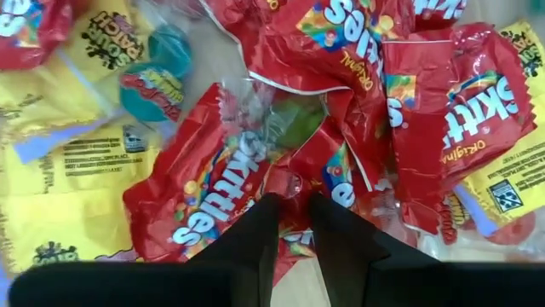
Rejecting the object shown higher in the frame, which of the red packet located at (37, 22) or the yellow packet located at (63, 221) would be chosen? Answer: The yellow packet.
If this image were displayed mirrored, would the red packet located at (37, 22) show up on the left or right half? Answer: Right.
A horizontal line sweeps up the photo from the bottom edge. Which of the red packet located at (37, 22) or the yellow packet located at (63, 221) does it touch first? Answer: The yellow packet.
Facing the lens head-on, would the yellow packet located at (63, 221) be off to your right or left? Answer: Right.
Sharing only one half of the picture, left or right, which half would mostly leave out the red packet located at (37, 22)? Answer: Right.
